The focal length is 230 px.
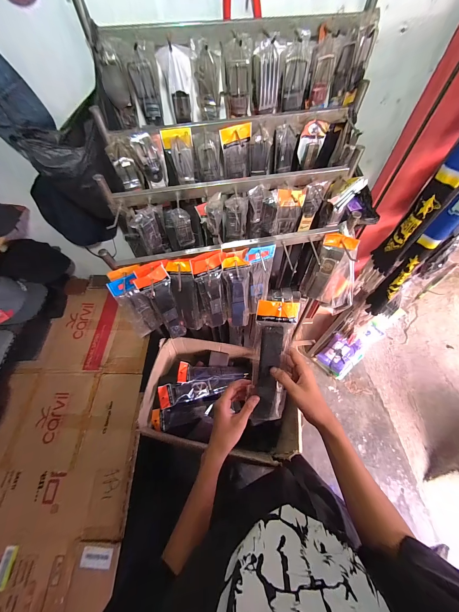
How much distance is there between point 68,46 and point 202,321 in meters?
0.77

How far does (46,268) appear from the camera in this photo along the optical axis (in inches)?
40.94

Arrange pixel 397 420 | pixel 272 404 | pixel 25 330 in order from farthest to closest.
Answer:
1. pixel 397 420
2. pixel 25 330
3. pixel 272 404

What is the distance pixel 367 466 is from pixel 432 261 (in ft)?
4.01

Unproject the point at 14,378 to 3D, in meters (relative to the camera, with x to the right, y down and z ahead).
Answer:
(-0.840, 0.282, 0.887)

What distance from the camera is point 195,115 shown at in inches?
25.45

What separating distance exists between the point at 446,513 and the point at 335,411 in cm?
69.7

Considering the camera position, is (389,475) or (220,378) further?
(389,475)

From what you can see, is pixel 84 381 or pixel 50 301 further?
pixel 50 301

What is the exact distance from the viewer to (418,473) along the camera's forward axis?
49.85 inches

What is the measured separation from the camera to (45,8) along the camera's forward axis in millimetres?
490

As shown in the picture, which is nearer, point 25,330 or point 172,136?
point 172,136

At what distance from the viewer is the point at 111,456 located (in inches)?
31.13

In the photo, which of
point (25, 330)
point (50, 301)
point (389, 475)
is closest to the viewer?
point (25, 330)

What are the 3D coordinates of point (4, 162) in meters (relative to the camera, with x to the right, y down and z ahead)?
(-0.724, -0.461, 0.733)

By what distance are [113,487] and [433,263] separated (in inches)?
48.73

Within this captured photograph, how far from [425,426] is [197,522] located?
5.902 feet

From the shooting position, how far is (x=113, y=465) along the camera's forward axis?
2.558 ft

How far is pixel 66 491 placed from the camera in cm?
75.1

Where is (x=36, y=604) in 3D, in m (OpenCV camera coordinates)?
(-0.536, 0.830, 0.633)

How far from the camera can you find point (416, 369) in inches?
65.40

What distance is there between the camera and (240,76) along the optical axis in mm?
529

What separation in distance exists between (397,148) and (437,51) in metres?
0.22
